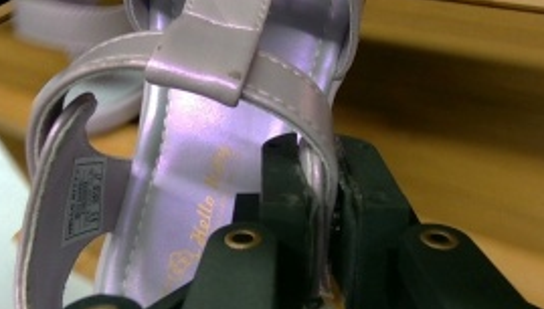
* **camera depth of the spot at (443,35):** 25.0 centimeters
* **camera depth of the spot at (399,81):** 22.1 centimeters
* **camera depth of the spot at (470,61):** 22.8 centimeters
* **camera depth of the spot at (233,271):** 6.4 centimeters
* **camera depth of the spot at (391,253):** 7.6 centimeters
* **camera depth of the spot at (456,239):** 7.1 centimeters
